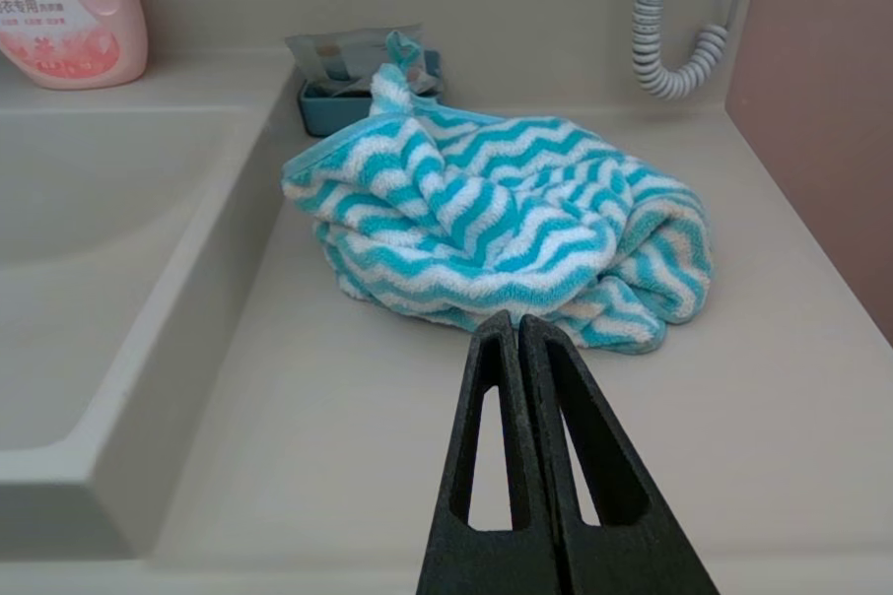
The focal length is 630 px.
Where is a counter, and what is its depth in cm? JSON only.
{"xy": [730, 434], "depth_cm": 31.2}
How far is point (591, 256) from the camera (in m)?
0.31
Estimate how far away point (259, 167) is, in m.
0.42
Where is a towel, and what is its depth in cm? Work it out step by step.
Location: (499, 231)
Opposite edges: (323, 139), (684, 323)
Apparent size = √((684 - 323)² + (323 - 139)²) = 405 px
Actual size ≈ 21.7 cm
Distance = focal length · actual size / apparent size = 630 · 21.7 / 405 = 33.8 cm
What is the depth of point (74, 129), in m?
0.45
